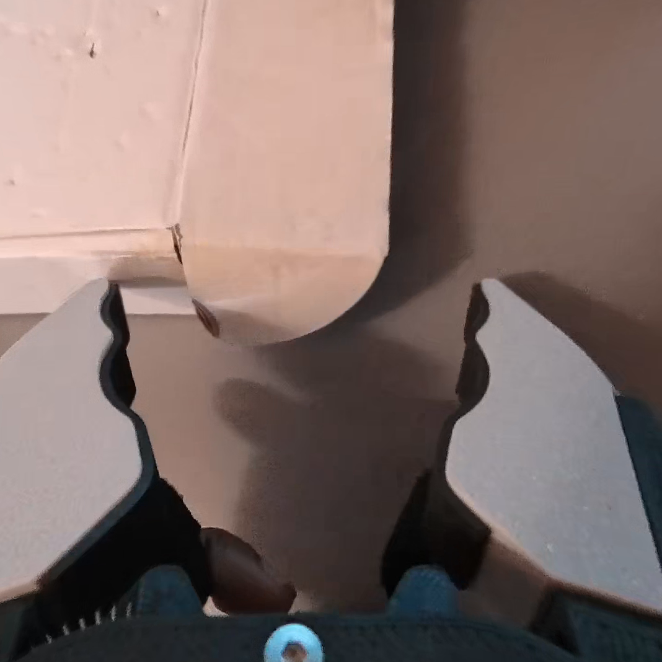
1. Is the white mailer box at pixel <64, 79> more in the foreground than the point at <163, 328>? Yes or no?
yes
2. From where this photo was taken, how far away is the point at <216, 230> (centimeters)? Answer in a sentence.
The estimated depth of the point at <216, 230> from the camera is 11.6 centimeters.
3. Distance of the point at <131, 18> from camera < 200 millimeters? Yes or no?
yes
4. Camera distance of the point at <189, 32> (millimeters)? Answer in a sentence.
Seen from the camera, the point at <189, 32> lies at a depth of 133 millimeters.
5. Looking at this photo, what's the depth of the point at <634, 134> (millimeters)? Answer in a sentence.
Along the camera's viewing axis, the point at <634, 134> is 165 millimeters out.
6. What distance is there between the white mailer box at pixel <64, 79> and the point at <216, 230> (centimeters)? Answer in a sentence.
The segment joining the white mailer box at pixel <64, 79> and the point at <216, 230> has a length of 7.0 centimeters.
